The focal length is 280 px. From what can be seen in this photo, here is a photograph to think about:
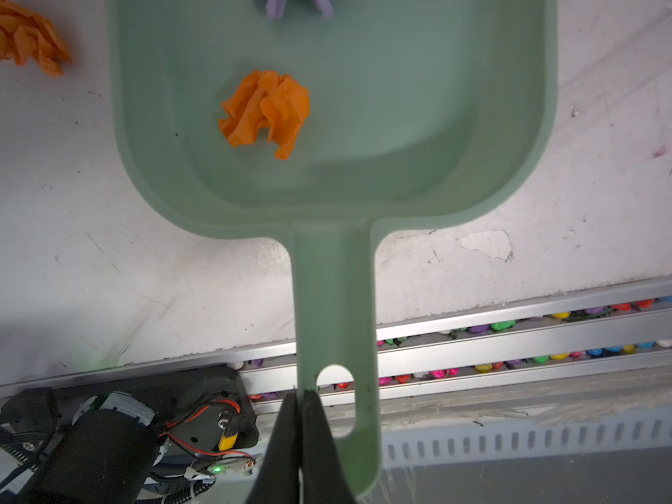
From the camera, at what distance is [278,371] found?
19.7 cm

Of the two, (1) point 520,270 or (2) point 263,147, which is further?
(1) point 520,270

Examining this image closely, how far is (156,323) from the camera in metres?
0.176

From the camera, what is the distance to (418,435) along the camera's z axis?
0.725 feet

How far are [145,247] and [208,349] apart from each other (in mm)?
76

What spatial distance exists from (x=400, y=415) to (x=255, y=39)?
227mm

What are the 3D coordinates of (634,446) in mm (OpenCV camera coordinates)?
(206, 127, 226)

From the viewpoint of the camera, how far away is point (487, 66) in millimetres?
111

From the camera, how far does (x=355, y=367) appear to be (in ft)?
0.303

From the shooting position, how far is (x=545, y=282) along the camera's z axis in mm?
172

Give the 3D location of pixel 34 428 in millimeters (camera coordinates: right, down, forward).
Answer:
(-157, 86, 132)

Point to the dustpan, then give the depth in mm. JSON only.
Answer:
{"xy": [410, 110], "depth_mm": 120}

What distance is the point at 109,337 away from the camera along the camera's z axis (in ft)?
0.589

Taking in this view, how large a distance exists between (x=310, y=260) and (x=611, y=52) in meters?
0.150

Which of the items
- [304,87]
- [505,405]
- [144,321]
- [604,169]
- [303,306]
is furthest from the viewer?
[505,405]

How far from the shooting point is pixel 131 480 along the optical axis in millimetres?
154

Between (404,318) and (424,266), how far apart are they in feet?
0.113

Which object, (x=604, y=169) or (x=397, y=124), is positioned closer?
(x=397, y=124)
